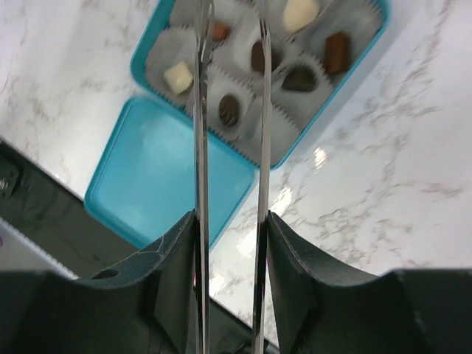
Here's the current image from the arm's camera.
After spinning the image a half circle, would the lid lie right or left of centre?
A: right B: left
A
If this image were displayed normally, would the lid show up on the right or left half?
A: left B: right
A
